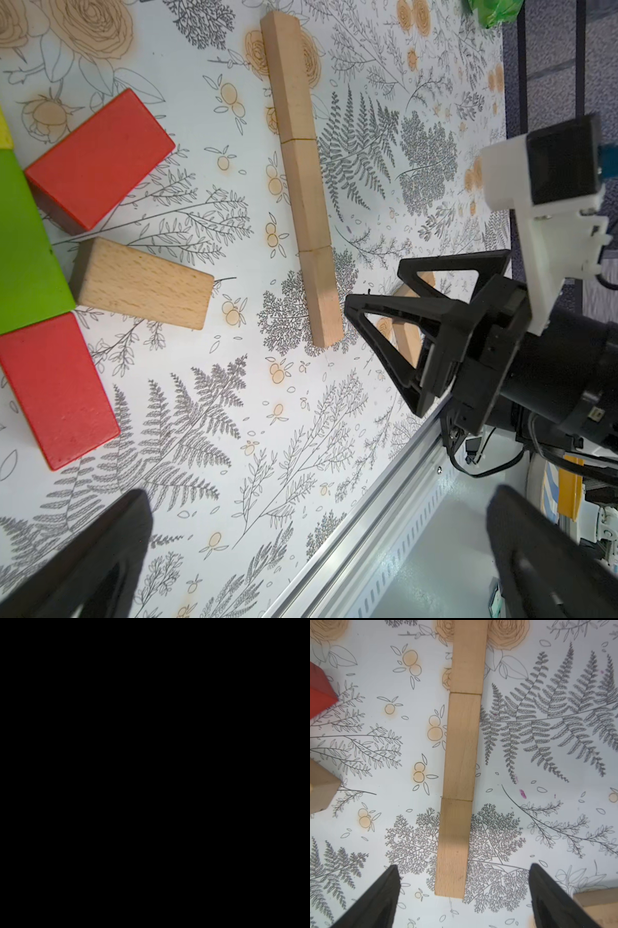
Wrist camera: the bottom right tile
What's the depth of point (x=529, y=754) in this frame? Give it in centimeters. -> 14.5 cm.
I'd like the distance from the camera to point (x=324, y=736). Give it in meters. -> 0.148 m.
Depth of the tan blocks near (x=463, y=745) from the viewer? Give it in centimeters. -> 13.2 cm.
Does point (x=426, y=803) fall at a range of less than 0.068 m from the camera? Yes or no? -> No.
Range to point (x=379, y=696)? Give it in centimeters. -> 14.5 cm.
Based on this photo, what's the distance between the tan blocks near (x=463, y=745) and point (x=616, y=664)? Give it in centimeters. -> 13.6 cm.
